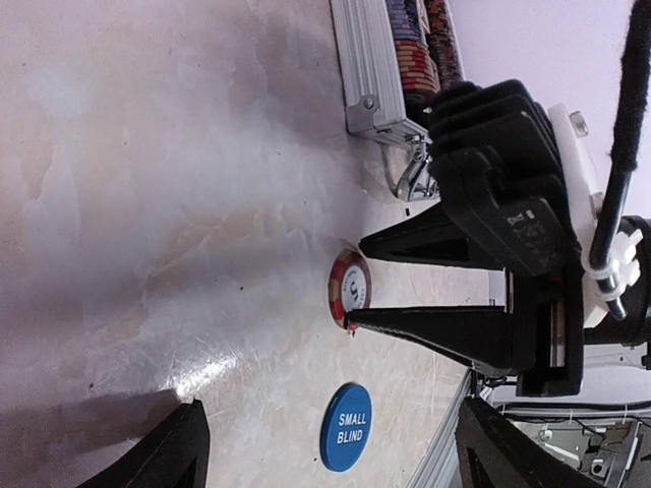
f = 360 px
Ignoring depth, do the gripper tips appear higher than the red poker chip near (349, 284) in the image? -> No.
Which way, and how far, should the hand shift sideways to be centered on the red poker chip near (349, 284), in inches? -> The left/right displacement of the red poker chip near (349, 284) relative to the tool tip is 0.4 inches to the right.
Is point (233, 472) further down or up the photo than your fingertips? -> In the photo, point (233, 472) appears further down.
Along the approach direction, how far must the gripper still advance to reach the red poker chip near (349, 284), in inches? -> The approach depth from the fingertips to the red poker chip near (349, 284) is about 3.5 inches.
